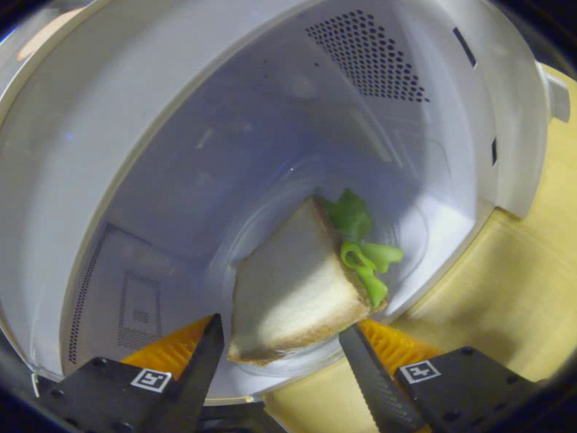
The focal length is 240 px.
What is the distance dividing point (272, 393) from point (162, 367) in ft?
0.67

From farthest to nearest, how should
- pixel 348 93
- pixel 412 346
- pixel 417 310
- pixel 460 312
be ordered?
1. pixel 417 310
2. pixel 460 312
3. pixel 348 93
4. pixel 412 346

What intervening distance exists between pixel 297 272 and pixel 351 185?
0.12 meters

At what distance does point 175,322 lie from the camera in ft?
0.70

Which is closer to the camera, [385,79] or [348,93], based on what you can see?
[385,79]

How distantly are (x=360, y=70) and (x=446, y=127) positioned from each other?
52 mm

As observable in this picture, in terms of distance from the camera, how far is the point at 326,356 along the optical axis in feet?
0.51

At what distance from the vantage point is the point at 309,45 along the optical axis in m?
0.10

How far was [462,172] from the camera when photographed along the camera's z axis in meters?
0.10

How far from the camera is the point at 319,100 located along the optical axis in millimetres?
164

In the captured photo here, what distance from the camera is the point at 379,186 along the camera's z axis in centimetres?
20.0

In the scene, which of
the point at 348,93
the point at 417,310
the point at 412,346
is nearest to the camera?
the point at 412,346

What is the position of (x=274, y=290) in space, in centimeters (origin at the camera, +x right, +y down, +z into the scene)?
(-0.9, 5.3, 14.1)

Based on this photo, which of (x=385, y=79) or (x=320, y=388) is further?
(x=320, y=388)

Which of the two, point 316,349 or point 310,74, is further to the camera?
point 316,349

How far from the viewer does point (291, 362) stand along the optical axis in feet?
0.53

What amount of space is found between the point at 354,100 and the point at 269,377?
258 mm

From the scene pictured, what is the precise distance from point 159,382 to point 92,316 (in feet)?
0.48

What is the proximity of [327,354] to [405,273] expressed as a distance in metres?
0.10

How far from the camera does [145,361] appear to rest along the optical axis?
70 mm

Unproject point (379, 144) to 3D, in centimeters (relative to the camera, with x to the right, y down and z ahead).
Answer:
(6.9, -6.1, 15.9)

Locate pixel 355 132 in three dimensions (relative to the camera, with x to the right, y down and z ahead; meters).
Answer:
(0.054, -0.076, 0.172)

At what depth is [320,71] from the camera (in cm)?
11.9
